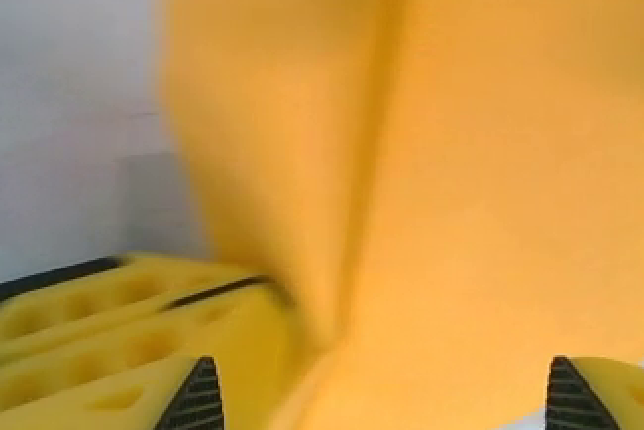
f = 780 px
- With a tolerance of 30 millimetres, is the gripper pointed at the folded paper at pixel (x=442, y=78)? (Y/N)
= Y
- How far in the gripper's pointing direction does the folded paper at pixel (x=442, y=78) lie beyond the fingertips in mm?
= 60
